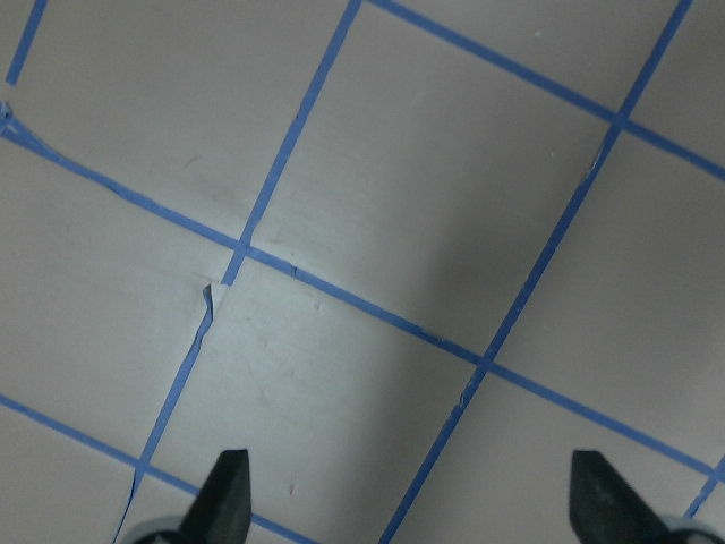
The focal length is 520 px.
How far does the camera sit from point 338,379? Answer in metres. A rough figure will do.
Around 0.48 m.

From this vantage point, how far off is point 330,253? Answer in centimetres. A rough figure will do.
Around 46 cm.

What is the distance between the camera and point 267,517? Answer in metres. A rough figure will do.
Point 267,517 sits about 0.51 m away.

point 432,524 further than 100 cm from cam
No

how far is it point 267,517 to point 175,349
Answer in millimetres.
approx 188 mm

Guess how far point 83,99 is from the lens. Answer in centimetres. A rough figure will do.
Point 83,99 sits about 45 cm away.

